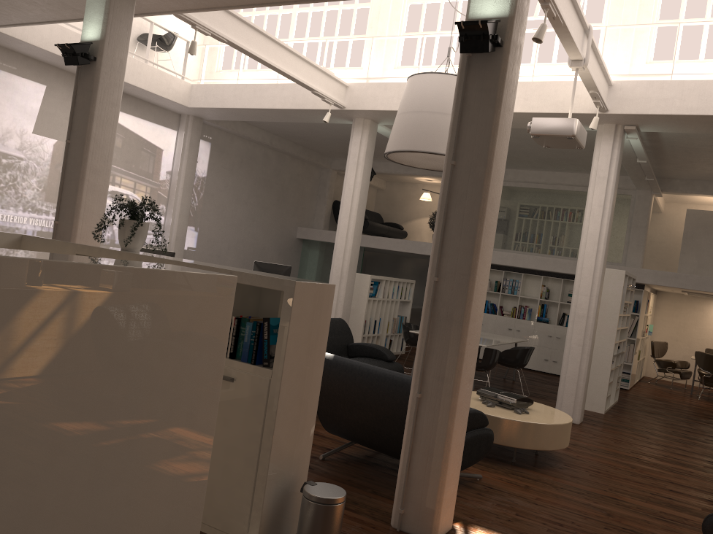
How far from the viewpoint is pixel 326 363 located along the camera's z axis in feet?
21.6

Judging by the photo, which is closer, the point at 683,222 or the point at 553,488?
the point at 553,488

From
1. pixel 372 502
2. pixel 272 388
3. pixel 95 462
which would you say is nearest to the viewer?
pixel 95 462

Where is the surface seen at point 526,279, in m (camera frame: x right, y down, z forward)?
(4.58, 0.35, 17.45)

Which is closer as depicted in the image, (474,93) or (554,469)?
(474,93)

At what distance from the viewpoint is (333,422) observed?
6.69 metres

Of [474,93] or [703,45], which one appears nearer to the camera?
[474,93]

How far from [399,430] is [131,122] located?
10.8 metres

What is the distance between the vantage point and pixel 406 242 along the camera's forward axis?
18.4 m

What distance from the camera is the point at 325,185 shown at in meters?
20.9

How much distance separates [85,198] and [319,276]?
12913 millimetres

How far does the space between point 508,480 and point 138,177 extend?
10860 millimetres

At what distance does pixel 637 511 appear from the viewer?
261 inches

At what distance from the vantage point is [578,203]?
17221mm

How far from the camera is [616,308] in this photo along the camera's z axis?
39.5 ft

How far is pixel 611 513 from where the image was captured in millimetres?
6451

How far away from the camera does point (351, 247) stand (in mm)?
12986

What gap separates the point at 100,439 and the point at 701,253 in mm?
16291

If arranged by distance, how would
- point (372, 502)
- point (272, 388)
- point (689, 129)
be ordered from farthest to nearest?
point (689, 129)
point (372, 502)
point (272, 388)

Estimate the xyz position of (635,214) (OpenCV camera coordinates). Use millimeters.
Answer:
(7052, -1340, 16370)

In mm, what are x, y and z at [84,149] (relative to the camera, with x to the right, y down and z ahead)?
(-3108, -1339, 7412)

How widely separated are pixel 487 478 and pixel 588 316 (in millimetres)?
4651

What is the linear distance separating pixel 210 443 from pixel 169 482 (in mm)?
342
